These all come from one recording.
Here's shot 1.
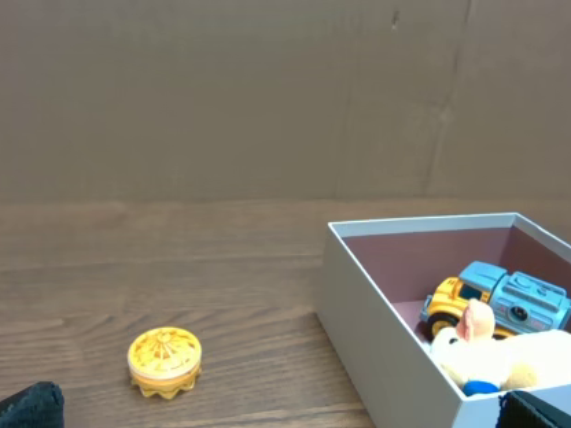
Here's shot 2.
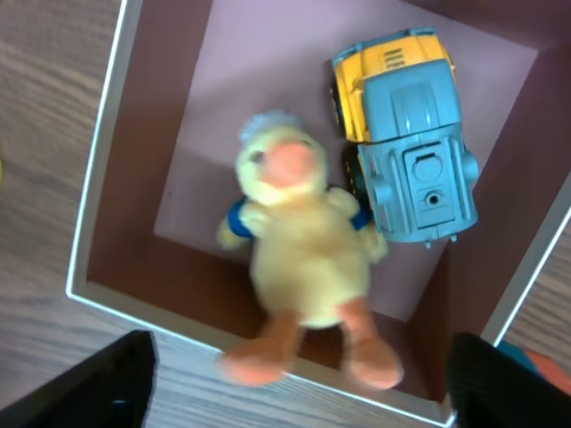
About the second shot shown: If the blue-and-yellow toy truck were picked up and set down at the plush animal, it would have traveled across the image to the left.
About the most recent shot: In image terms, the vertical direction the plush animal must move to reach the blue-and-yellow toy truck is up.
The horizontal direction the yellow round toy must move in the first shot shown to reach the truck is right.
